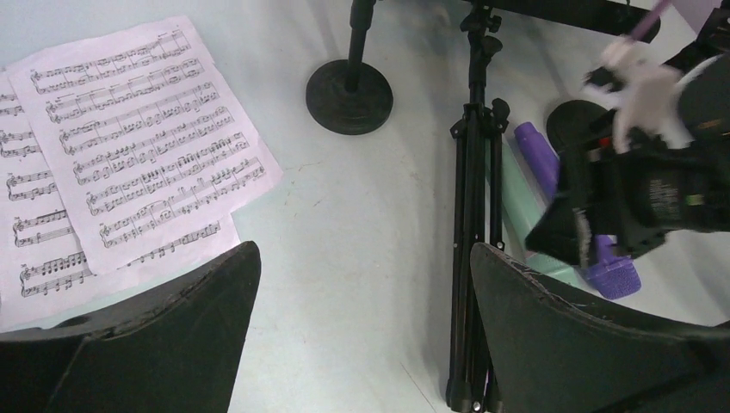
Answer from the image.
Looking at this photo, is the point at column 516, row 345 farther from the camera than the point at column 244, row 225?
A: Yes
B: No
B
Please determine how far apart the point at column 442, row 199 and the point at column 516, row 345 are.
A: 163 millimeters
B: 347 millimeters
B
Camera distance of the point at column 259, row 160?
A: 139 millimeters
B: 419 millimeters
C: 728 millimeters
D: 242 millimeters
B
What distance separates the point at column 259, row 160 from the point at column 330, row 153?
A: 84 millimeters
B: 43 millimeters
A
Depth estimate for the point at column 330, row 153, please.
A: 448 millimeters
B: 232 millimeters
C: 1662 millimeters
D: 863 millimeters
A
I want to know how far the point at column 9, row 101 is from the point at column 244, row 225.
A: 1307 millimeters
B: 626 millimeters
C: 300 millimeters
C
